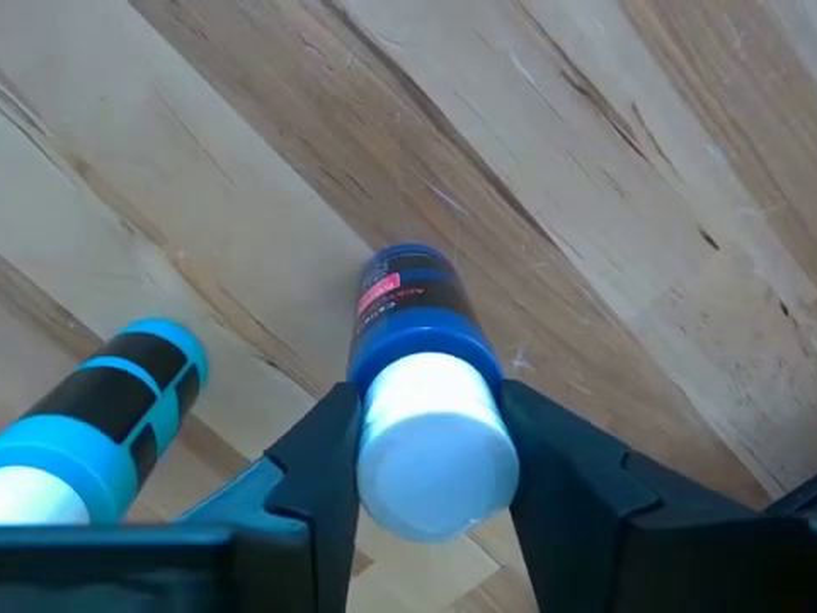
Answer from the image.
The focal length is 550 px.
If a printer prints this photo starting from its top edge, which of the light blue bottle near x=108, y=418 or the dark blue paint bottle near x=407, y=315 gets printed first?
A) the dark blue paint bottle
B) the light blue bottle
Answer: A)
If the picture were mirrored horizontally, on which side of the dark blue paint bottle near x=407, y=315 would the light blue bottle near x=108, y=418 show up, right or left?
A) left
B) right
Answer: B)
If the robot collected items in top-down order as shown in the photo, which of the dark blue paint bottle near x=407, y=315 or the light blue bottle near x=108, y=418 would be collected later?
A) the dark blue paint bottle
B) the light blue bottle
Answer: B)
If the wrist camera were rolled a half turn about its viewing axis before the shot, which side of the dark blue paint bottle near x=407, y=315 would the light blue bottle near x=108, y=418 appear on, right or left?
A) right
B) left
Answer: A)
